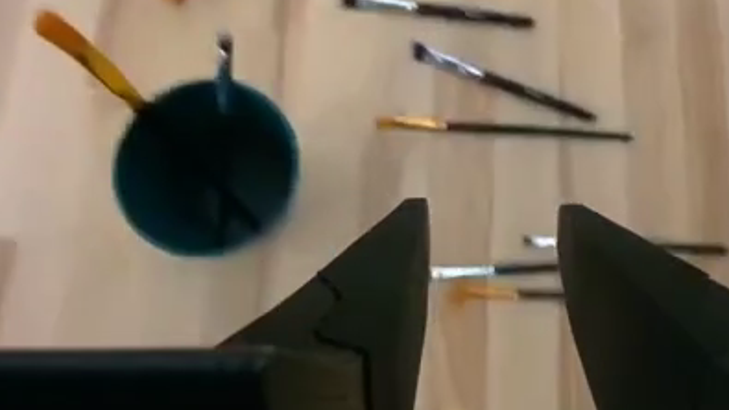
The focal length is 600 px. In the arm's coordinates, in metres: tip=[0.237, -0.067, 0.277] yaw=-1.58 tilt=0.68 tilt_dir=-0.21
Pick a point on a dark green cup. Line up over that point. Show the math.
Dark green cup: pixel (207, 161)
Where the gripper would land: (389, 290)
Offset right in the image ≈ -0.107 m
Offset up in the image ≈ 0.069 m
Image right, in the arm's axes = (cos(yaw), sin(yaw)) = (cos(-1.58), sin(-1.58)) = (-0.009, -1.000)
Image up, in the arm's axes = (-sin(yaw), cos(yaw)) = (1.000, -0.009)
Move = offset right × image right + offset up × image up = -0.107 × (-0.009, -1.000) + 0.069 × (1.000, -0.009) = (0.070, 0.106) m
New position = tip + move = (0.237, -0.067) + (0.070, 0.106) = (0.307, 0.039) m
Distance to move = √(0.070² + 0.106²) = 0.127 m
Already lined up (within 0.02 m)? 0.127 ≥ 0.02, so no
